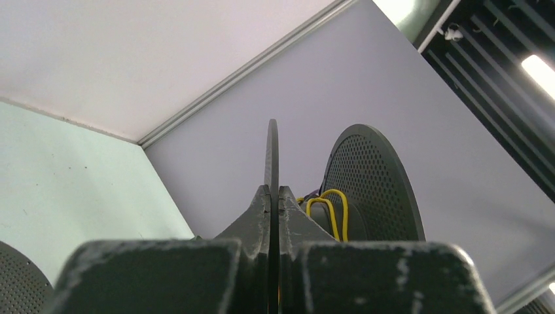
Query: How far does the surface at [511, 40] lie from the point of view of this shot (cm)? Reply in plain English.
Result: The estimated depth of the surface at [511, 40] from the camera is 189.6 cm.
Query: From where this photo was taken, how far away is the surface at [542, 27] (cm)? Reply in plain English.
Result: In this image, the depth of the surface at [542, 27] is roughly 162.2 cm.
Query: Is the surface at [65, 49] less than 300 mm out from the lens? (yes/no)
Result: No
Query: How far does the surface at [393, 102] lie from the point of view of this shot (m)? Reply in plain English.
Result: The z-distance from the camera to the surface at [393, 102] is 0.912 m.
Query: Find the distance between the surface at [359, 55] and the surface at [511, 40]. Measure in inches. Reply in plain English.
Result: The estimated distance from the surface at [511, 40] to the surface at [359, 55] is 66.1 in.
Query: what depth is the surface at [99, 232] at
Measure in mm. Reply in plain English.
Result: The distance from the camera to the surface at [99, 232] is 515 mm.
